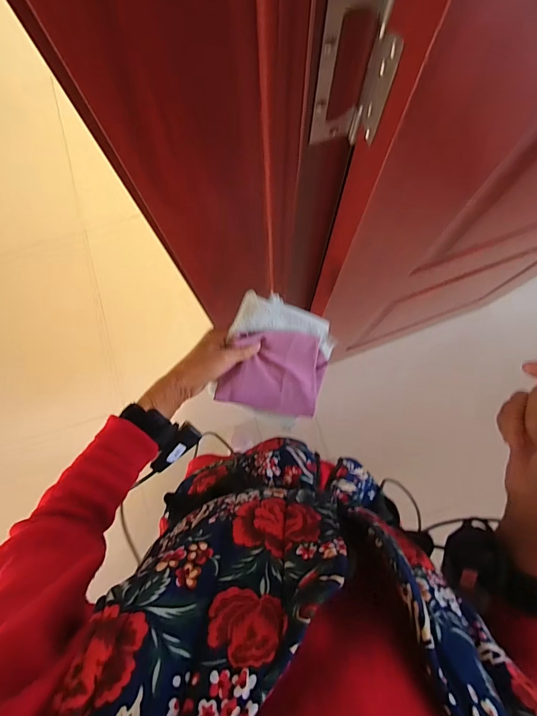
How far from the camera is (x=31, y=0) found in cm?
18.4

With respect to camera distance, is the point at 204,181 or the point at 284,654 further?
the point at 204,181

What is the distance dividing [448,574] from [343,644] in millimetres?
192

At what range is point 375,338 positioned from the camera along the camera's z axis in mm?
1212

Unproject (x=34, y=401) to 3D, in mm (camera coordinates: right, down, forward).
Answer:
(-1113, 206, 1782)

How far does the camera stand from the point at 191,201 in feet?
1.19

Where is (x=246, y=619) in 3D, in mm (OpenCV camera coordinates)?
(-13, 151, 216)

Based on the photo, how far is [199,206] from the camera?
1.230 feet

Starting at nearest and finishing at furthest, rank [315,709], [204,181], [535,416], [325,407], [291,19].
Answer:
[315,709]
[291,19]
[535,416]
[204,181]
[325,407]

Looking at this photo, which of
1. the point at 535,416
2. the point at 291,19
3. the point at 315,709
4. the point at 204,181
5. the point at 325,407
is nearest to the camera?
the point at 315,709

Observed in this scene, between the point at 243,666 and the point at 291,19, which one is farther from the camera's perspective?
the point at 291,19

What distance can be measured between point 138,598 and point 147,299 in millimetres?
1319

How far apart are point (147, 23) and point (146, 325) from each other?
130.0cm

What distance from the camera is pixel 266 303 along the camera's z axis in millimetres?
484

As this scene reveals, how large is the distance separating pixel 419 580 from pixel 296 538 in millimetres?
94

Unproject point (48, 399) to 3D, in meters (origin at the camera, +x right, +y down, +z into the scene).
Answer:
(-1.021, 0.192, 1.734)

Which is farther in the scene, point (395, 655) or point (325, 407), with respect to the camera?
point (325, 407)

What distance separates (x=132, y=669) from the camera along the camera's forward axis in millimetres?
186

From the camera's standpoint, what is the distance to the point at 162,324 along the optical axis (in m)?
1.42

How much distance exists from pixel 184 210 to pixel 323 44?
0.19 m

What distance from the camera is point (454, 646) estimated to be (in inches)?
9.06

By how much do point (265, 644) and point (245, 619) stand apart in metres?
0.02

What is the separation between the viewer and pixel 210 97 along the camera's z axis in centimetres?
25.4
